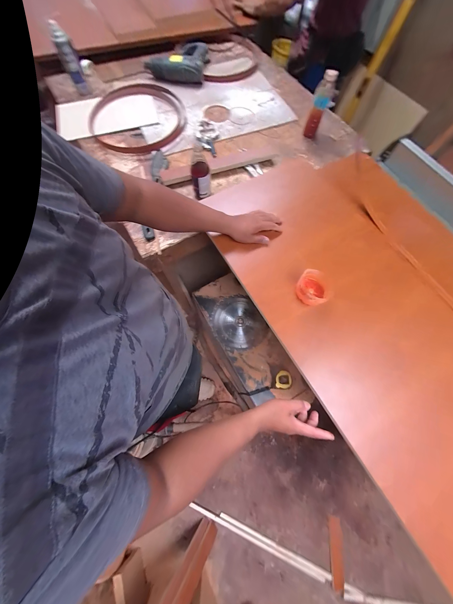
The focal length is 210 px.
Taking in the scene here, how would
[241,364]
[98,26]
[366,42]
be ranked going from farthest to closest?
[366,42] → [98,26] → [241,364]

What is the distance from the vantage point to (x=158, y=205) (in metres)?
0.450

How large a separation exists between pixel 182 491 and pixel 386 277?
0.636 m

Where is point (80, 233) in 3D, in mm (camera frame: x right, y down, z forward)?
(-154, -73, 226)

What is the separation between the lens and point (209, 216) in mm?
512

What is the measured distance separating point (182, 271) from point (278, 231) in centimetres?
91.4

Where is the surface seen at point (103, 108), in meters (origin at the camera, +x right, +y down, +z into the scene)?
(-0.514, -0.807, 0.894)

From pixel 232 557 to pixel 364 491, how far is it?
77.5 centimetres

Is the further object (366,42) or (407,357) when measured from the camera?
(366,42)

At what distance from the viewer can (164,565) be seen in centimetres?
106.4

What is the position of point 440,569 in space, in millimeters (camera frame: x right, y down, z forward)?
(371, 464, 371)

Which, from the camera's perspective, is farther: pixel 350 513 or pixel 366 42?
pixel 366 42

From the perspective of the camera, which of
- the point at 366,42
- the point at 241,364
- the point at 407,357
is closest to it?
the point at 407,357

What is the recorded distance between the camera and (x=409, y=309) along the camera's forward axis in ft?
1.752

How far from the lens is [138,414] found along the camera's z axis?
0.748ft

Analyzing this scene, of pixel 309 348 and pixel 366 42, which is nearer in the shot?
pixel 309 348

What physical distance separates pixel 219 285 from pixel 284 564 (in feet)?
4.774

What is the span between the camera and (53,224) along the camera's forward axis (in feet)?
0.670

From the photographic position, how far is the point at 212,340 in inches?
55.94

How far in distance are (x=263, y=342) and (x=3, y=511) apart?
813mm

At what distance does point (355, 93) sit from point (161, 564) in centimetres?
295.5

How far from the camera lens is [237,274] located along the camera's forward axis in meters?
0.572

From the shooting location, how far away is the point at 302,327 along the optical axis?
53.5 cm
